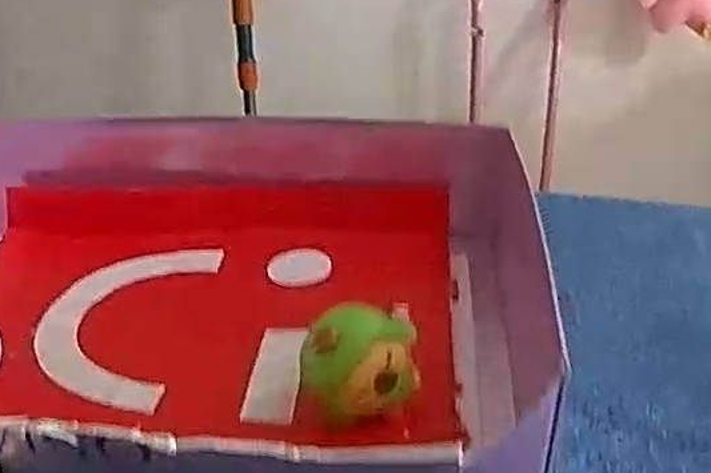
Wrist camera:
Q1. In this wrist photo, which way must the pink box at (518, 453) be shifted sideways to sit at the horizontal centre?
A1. Left.

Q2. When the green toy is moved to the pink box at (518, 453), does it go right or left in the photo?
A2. Right.

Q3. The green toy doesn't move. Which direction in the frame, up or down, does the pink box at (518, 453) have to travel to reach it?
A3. Up.

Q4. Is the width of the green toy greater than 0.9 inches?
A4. Yes.

